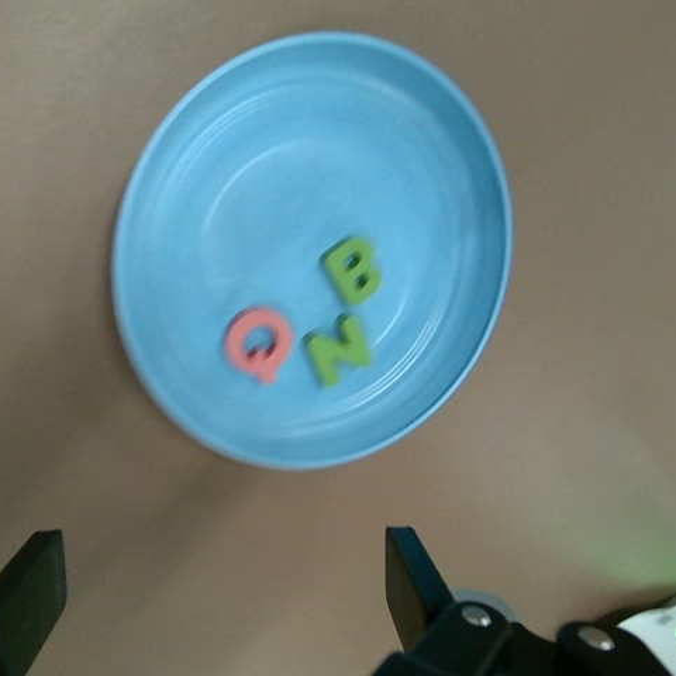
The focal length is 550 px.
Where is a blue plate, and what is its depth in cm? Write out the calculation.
Position in the image: (231, 169)
Endpoints: (213, 448), (410, 54)
Size in pixels = sqrt((410 - 213)^2 + (448 - 54)^2) = 441 px
Actual size ≈ 19.4 cm
Distance = focal length * actual size / size in pixels = 550 * 19.4 / 441 = 24.2 cm
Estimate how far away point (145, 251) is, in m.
0.235
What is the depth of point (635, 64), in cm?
30.2
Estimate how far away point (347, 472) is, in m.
0.314
